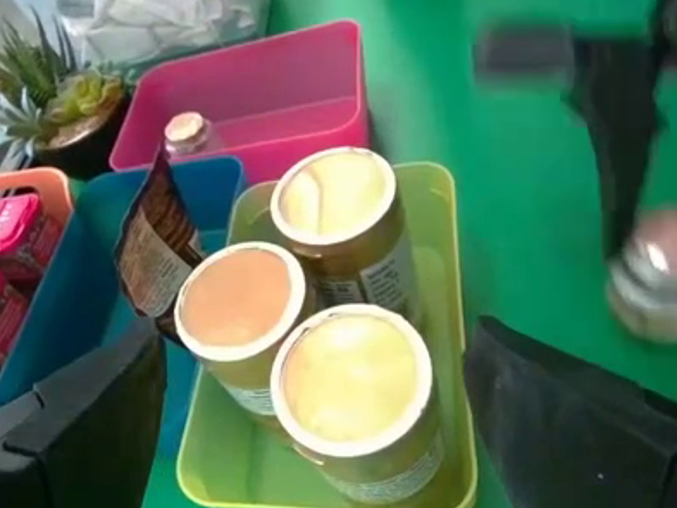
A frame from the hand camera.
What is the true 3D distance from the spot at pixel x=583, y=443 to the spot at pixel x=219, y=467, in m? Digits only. 0.259
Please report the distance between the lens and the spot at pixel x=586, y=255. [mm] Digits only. 372
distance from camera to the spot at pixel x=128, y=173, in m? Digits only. 0.406
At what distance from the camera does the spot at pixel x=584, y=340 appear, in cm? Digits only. 33.9
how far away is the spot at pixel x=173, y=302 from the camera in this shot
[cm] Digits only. 33.9
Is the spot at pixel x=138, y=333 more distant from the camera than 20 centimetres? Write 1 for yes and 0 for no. 0
